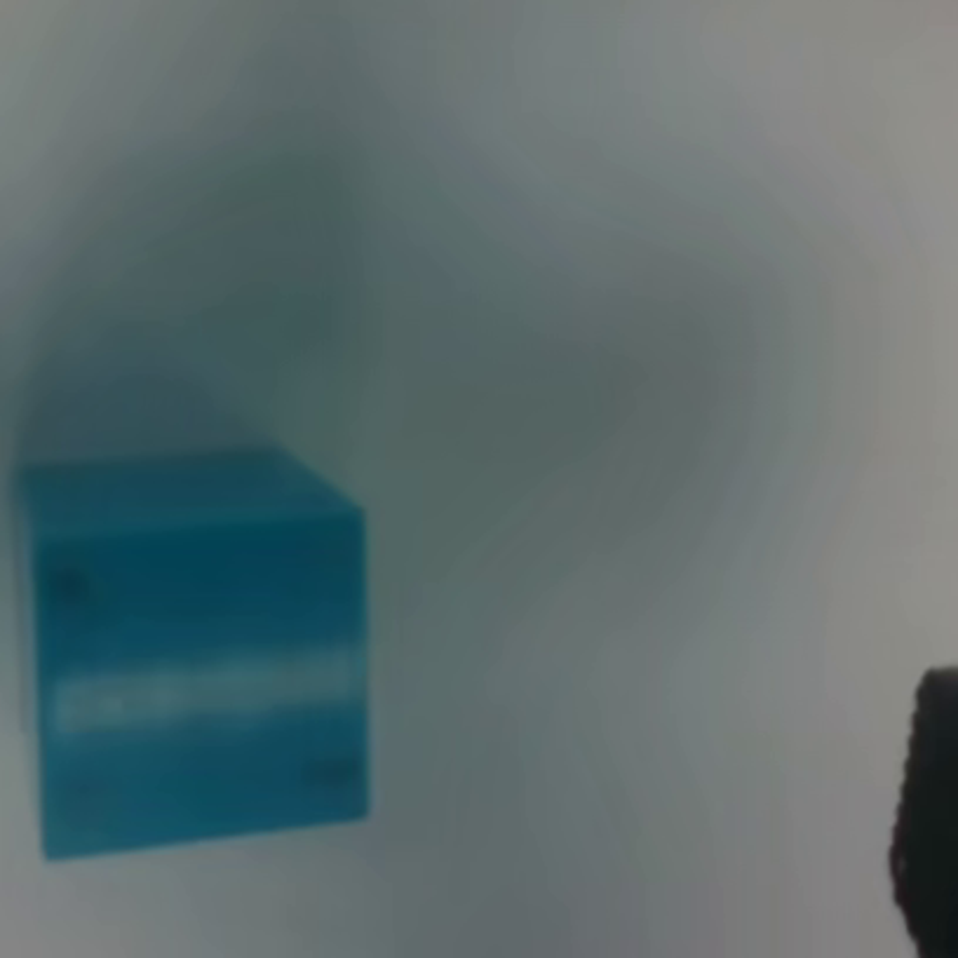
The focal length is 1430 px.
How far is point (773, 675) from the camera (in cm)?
21.3
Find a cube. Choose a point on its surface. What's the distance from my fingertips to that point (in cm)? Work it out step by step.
Where the fingertips would meet: pixel (307, 752), depth ≈ 12.0 cm
Cube: pixel (196, 595), depth ≈ 15.7 cm
Forward = object depth - fingertip depth = 15.7 - 12.0 = 3.7 cm
Right of the fingertips ≈ -1.1 cm
Down from the fingertips ≈ -0.8 cm
Total distance = sqrt(forward^2 + right^2 + down^2) = sqrt(3.7^2 + (-1.1)^2 + (-0.8)^2) = 3.9 cm
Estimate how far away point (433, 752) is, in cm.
20.1
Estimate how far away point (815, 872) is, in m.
0.218
